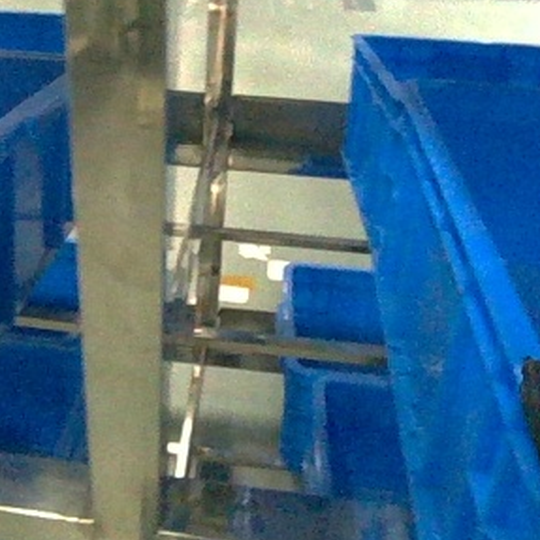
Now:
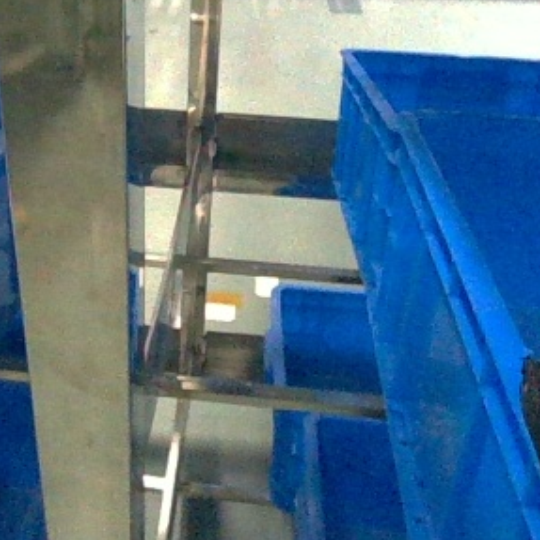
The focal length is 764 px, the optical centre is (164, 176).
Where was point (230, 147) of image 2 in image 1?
[245, 128]
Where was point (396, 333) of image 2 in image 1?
[396, 280]
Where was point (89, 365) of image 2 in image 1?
[129, 258]
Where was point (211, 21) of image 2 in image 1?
[228, 12]
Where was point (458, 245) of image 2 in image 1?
[449, 186]
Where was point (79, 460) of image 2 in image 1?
[118, 346]
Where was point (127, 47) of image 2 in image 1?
out of view
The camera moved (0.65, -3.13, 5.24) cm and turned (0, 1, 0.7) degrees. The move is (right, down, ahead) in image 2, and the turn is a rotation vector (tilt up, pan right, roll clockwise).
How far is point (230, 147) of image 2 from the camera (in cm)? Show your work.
Match in image 1: (245, 128)
Lens distortion: small
Corrected for the turn = (245, 128) rotated by (0, -1, -0.7) degrees = (231, 127)
Disparity in y = 127 − 147 = -20 px
Pixels from centre = 127 − 176 = -49 px
Depth = (focal length × move down − pixels from centre × move ahead) ÷ disparity = (764 × (-3.13) − (-49) × 5.24) ÷ (-20) = (-2391.32 − (-256.76)) ÷ (-20) = -2134.56 ÷ (-20) = 106.7 cm
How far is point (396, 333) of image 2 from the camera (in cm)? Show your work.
Match in image 1: (396, 280)
Lens distortion: small
Corrected for the turn = (396, 280) rotated by (0, -1, -0.7) degrees = (383, 277)
Disparity in y = 277 − 333 = -56 px
Pixels from centre = 277 − 176 = 101 px
Depth = (focal length × move down − pixels from centre × move ahead) ÷ disparity = (764 × (-3.13) − 101 × 5.24) ÷ (-56) = (-2391.32 − 529.24) ÷ (-56) = -2920.56 ÷ (-56) = 52.2 cm
